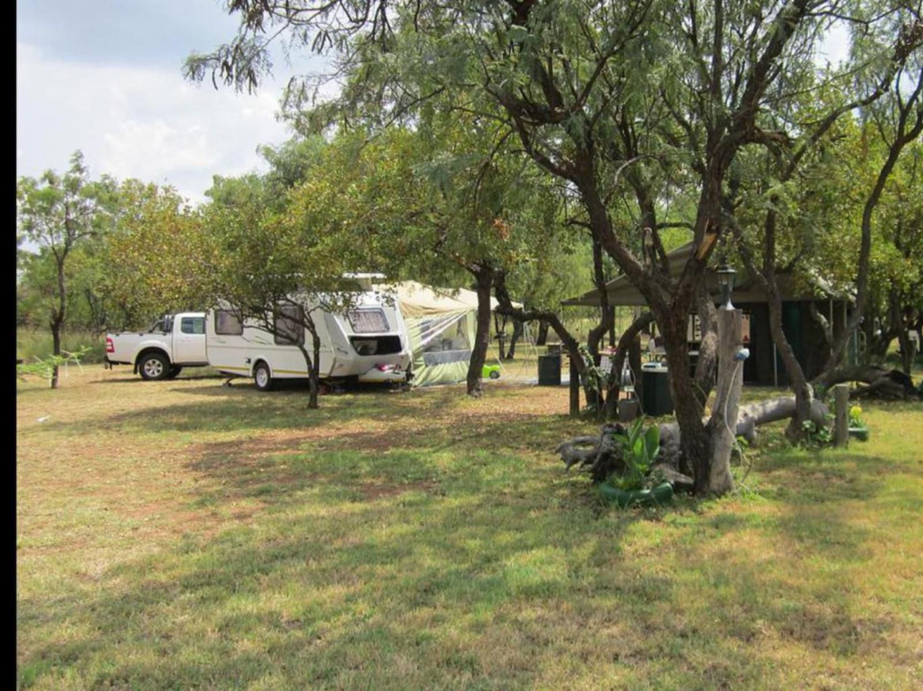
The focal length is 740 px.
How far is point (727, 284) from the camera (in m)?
6.219
